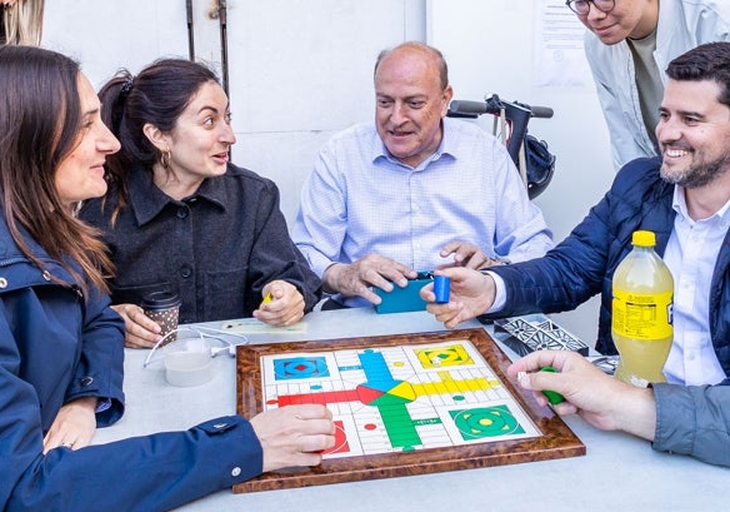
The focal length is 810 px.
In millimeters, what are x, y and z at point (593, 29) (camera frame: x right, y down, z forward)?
(725, -730, 2690)

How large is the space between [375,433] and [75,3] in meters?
2.57

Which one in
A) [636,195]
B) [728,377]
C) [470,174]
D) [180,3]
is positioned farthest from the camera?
[180,3]

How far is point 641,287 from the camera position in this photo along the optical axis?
64.3 inches

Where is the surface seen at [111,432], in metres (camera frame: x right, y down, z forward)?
(-0.42, 0.29, 1.33)

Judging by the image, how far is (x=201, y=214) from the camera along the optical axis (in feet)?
7.26

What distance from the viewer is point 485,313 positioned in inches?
78.0

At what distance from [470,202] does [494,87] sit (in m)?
1.02

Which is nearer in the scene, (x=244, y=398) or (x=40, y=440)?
(x=40, y=440)

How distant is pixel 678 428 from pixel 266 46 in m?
2.61

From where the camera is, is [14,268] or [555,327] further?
[555,327]

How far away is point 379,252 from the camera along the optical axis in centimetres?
274

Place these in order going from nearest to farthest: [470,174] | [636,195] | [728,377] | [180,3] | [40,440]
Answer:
[40,440], [728,377], [636,195], [470,174], [180,3]

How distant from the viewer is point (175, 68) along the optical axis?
2134mm

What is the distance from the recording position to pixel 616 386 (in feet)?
4.33

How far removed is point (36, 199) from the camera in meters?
1.27

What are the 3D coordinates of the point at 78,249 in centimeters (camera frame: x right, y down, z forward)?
(-50, -1, 136)

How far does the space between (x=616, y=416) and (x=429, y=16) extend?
98.0 inches

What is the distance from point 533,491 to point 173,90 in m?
1.42

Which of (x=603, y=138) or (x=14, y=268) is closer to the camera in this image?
(x=14, y=268)

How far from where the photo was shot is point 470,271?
1920mm

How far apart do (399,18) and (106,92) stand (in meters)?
1.74

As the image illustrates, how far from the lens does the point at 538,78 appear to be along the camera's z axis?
364cm
